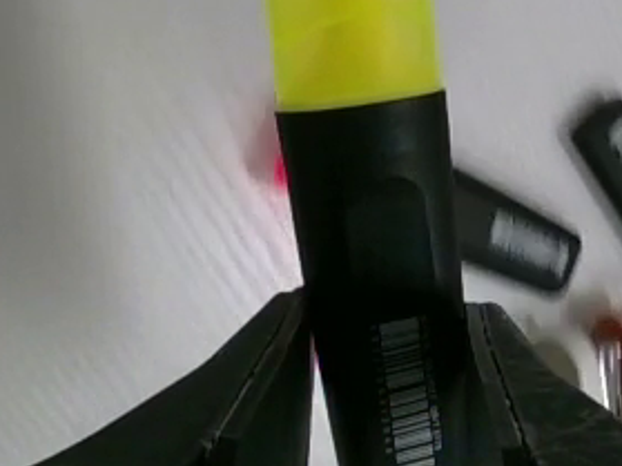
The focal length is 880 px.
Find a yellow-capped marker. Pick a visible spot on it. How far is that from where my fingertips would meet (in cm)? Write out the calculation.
Where the fingertips would meet: at (388, 315), depth ≈ 14.9 cm
Yellow-capped marker: at (355, 119), depth ≈ 13.1 cm
Ahead = object depth - fingertip depth = 13.1 - 14.9 = -1.8 cm
Right of the fingertips ≈ -0.4 cm
Down from the fingertips ≈ -3.1 cm
Total distance = √(ahead² + right² + down²) = √((-1.8)² + (-0.4)² + (-3.1)²) = 3.6 cm
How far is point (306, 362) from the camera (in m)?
0.127
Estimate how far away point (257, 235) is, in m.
0.237
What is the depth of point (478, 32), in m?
0.269
